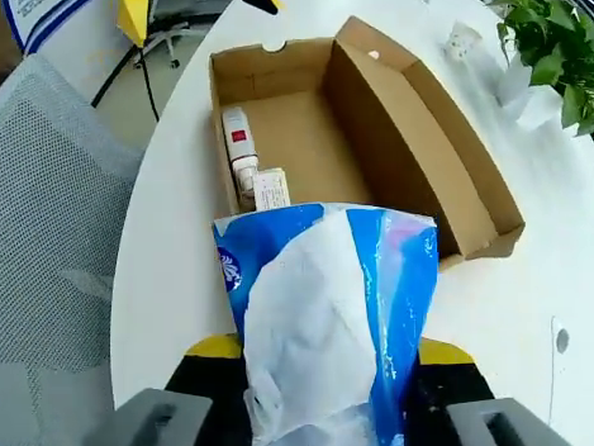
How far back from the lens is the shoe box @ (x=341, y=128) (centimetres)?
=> 32.1 cm
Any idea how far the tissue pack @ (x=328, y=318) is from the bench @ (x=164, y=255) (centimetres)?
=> 23.1 cm
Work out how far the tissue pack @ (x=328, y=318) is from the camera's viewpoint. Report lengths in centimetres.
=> 7.4 cm
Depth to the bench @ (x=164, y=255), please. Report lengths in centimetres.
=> 25.2 cm
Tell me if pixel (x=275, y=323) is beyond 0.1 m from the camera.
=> no
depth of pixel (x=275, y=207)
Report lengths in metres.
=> 0.209 m
